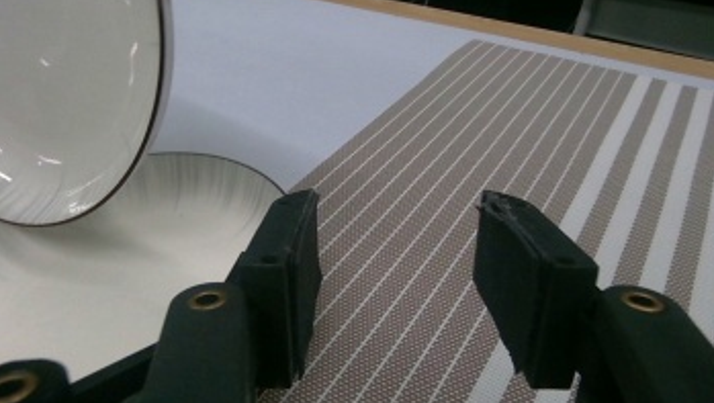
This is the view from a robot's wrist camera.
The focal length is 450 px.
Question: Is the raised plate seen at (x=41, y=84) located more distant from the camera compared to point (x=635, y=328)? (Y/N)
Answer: Y.

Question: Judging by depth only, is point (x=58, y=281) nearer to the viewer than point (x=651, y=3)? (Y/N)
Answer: Y.

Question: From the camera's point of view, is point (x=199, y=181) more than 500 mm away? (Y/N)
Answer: N.

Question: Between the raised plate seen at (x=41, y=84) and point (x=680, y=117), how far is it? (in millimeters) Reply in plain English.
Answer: approx 404 mm

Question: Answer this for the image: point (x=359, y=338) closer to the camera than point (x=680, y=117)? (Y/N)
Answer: Y.

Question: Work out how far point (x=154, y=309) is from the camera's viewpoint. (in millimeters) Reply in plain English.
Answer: Estimated at 210 mm.

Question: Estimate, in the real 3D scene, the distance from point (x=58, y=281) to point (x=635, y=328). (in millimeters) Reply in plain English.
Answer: Estimated: 250 mm.

